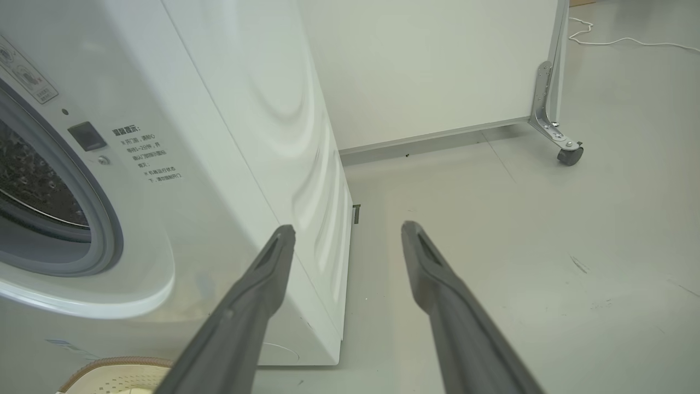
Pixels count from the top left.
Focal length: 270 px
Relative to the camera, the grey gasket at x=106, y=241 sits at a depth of 29.2 cm.
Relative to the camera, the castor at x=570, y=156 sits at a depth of 69.9 cm.
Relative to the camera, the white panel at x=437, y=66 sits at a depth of 72.7 cm.
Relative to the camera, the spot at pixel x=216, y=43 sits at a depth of 23.0 cm.
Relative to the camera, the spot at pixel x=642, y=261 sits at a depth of 47.8 cm.
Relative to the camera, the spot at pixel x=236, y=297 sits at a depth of 7.5 cm.
